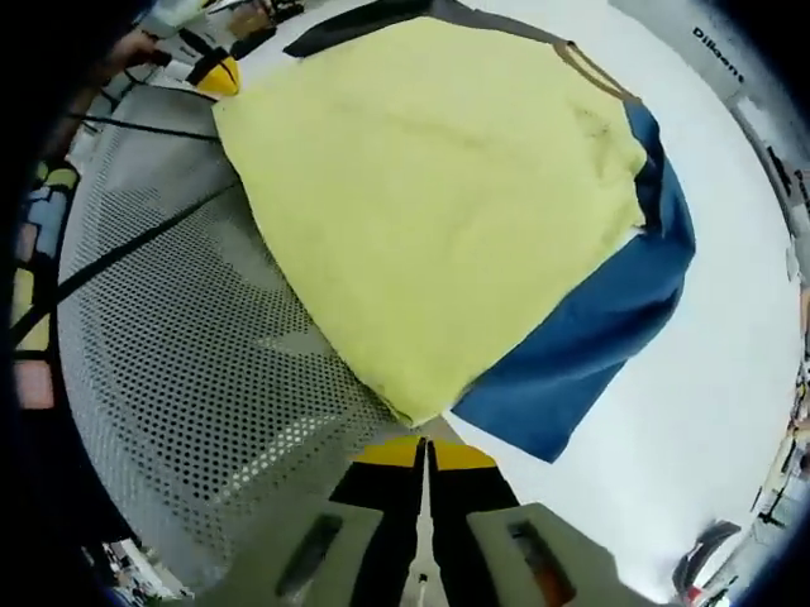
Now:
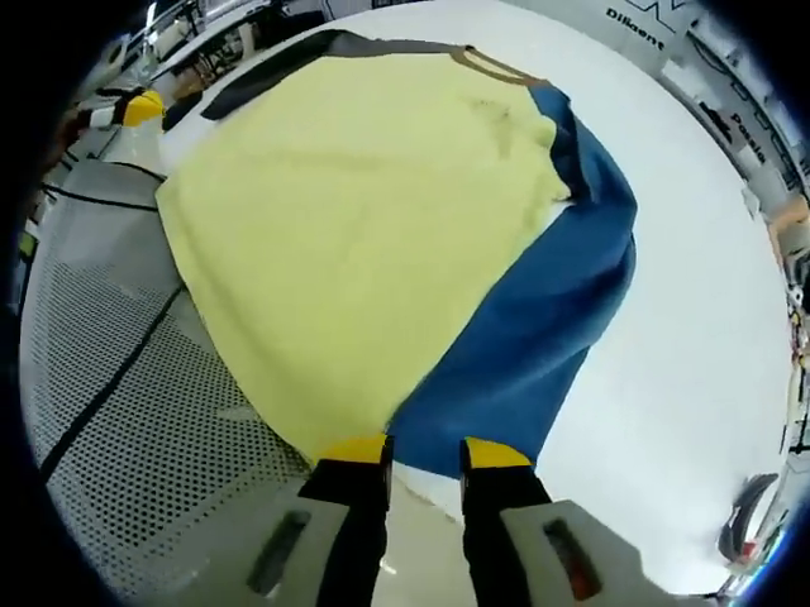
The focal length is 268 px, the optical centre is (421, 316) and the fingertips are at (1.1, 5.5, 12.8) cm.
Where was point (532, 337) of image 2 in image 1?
[584, 342]
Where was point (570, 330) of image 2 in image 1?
[614, 344]
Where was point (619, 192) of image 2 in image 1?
[684, 234]
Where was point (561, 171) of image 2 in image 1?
[641, 199]
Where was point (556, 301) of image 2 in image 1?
[611, 317]
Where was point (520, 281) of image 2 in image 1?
[589, 292]
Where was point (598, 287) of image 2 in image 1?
[644, 312]
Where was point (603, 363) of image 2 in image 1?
[629, 378]
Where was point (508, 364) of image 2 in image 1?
[559, 362]
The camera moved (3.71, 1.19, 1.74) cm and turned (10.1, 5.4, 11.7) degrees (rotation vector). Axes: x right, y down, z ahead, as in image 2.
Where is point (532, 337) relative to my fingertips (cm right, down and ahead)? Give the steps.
In image 1: (584, 342)
Lens distortion: too large to triangulate
Estimated depth: about 13.9 cm
Right of the camera: about 6.1 cm
Down from the camera: about 1.1 cm
Offset = (right, down, depth) - fingertips = (6.1, 1.1, 13.9) - (1.1, 5.5, 12.8) = (5.0, -4.4, 1.1) cm
Is that point where the fingertips would close? no
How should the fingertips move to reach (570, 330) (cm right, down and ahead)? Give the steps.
In image 1: (614, 344)
Lens distortion: too large to triangulate
Estimated depth: about 13.3 cm
Right of the camera: about 8.3 cm
Down from the camera: about 0.8 cm
Offset = (right, down, depth) - fingertips = (8.3, 0.8, 13.3) - (1.1, 5.5, 12.8) = (7.2, -4.7, 0.5) cm
Is that point where the fingertips would close? no
